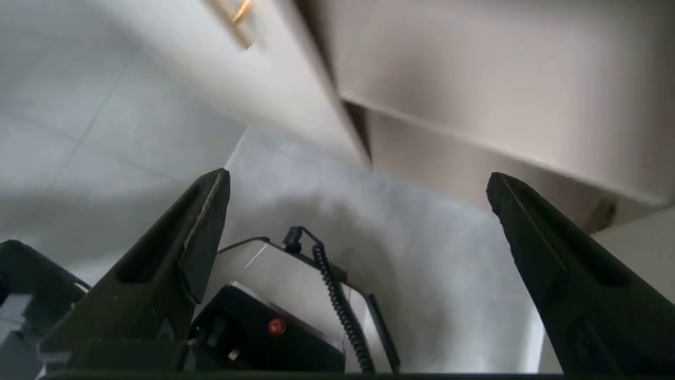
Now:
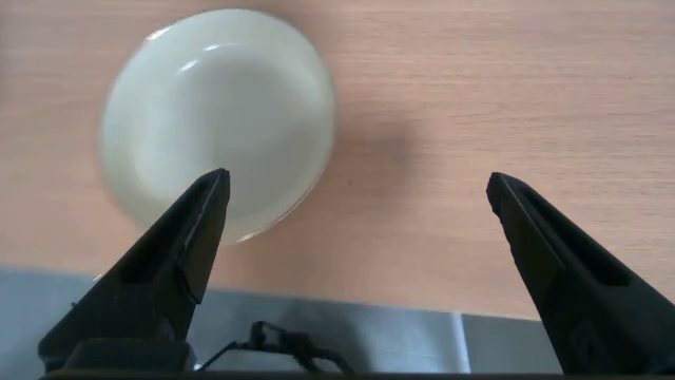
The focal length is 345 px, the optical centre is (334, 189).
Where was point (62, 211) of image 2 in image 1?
out of view
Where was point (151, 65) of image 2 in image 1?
out of view
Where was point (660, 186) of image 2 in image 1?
out of view
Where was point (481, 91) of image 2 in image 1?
out of view
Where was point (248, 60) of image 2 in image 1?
out of view
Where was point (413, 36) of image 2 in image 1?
out of view
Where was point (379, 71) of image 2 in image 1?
out of view
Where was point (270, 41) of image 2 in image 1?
out of view
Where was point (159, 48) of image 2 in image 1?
out of view
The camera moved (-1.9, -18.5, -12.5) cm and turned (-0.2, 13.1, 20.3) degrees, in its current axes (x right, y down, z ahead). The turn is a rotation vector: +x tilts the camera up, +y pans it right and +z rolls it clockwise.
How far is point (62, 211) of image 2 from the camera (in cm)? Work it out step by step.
Match in image 1: out of view, so can't triangulate
Depth ≈ 24.7 cm
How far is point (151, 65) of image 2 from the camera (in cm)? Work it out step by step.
Match in image 1: out of view, so can't triangulate
Depth ≈ 23.3 cm
